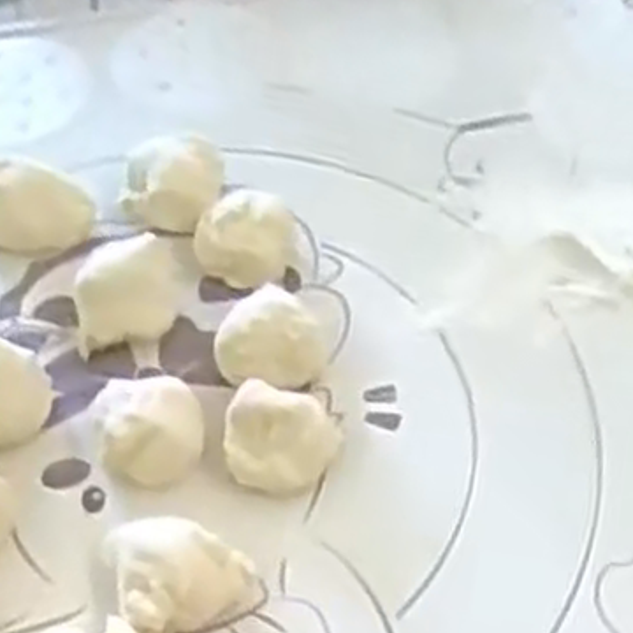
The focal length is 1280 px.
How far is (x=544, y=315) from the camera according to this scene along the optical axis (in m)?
0.555

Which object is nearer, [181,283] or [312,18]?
[181,283]

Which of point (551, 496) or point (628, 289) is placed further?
point (628, 289)

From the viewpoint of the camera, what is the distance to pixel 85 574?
480mm

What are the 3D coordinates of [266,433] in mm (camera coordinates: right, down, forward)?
(-20, 46, 499)

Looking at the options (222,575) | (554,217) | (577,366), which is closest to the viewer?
(222,575)

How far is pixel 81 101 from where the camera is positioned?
2.189 feet

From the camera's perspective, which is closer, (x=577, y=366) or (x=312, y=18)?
(x=577, y=366)

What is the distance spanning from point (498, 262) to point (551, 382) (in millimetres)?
72

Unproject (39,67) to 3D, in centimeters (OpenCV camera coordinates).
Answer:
(-14.5, -13.0, 68.8)

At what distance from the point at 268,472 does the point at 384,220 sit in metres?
0.159

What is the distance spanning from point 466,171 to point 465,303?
88 mm

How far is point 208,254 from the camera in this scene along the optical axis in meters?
0.575

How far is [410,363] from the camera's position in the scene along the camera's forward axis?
1.786ft

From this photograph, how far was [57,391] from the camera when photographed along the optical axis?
547 millimetres

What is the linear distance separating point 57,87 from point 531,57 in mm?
246

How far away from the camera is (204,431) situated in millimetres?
514

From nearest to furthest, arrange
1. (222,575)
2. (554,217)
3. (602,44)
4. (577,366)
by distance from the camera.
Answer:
(222,575), (577,366), (554,217), (602,44)

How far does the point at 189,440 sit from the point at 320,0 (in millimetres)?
311

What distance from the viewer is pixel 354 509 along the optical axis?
501 mm

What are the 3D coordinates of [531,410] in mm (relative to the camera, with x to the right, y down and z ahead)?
(89, 39, 523)

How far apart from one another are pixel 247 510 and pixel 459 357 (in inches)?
4.51

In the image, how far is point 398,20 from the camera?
0.704m
